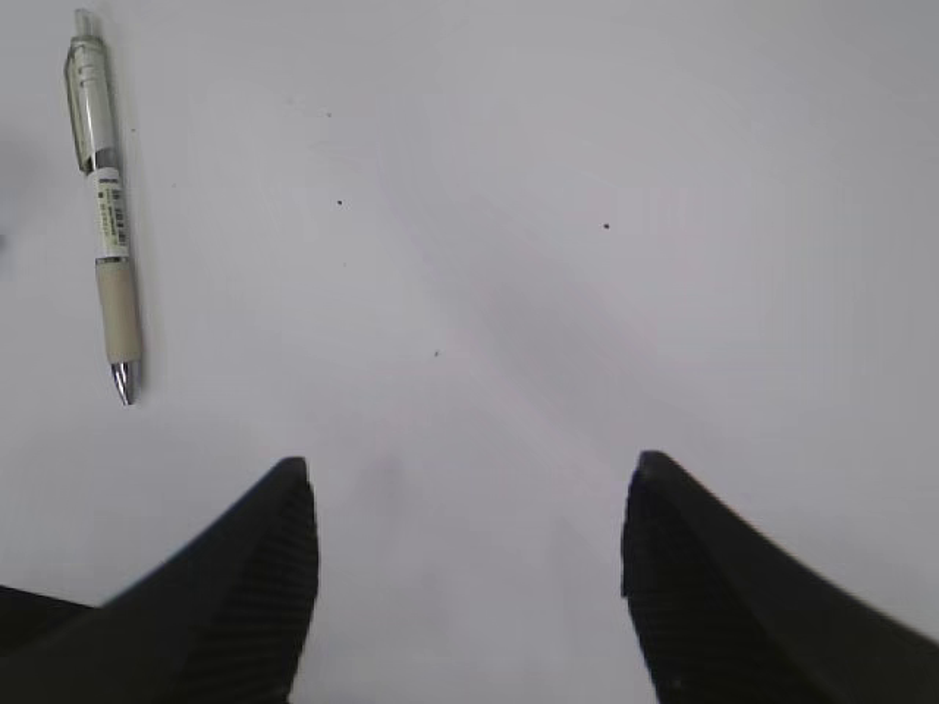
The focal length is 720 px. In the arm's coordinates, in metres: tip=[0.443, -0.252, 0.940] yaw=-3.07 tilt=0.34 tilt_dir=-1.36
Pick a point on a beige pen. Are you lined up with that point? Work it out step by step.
Beige pen: pixel (85, 65)
Spot straight below the gripper: (479, 355)
Error right in the picture ≈ -0.146 m
Error up in the picture ≈ 0.109 m
Picture right, in the arm's axes = (cos(yaw), sin(yaw)) = (cos(-3.07), sin(-3.07)) = (-0.997, -0.072)
Picture up, in the arm's axes = (-sin(yaw), cos(yaw)) = (0.072, -0.997)
Move = error right · picture right + error up · picture up = -0.146 · (-0.997, -0.072) + 0.109 · (0.072, -0.997) = (0.153, -0.098) m
Target = tip + move = (0.443, -0.252) + (0.153, -0.098) = (0.596, -0.350) m
Distance to move = √(0.153² + (-0.098)²) = 0.182 m
Lined up (within 0.02 m)? 0.182 ≥ 0.02, so no
